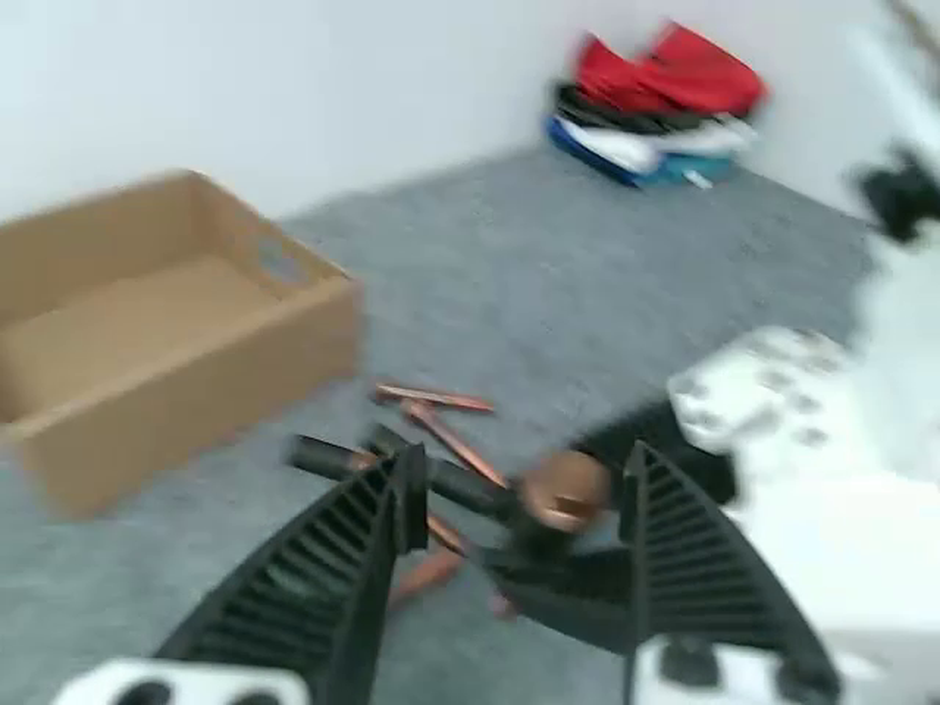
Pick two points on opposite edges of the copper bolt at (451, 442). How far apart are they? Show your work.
Actual span ≈ 7.0 cm
Opposite edges: (406, 400), (491, 481)
Span in pixels = sqrt((491 - 406)^2 + (481 - 400)^2) = 117 px
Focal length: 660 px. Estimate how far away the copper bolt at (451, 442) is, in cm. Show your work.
Depth = focal length * actual span / span in pixels = 660 * 7.0 / 117 = 39.5 cm
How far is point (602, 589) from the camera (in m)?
0.16
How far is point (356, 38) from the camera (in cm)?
54.6
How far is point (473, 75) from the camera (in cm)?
64.8
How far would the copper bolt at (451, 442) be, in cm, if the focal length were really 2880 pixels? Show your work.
Depth = focal length * actual span / span in pixels = 2880 * 7.0 / 117 = 172.3 cm
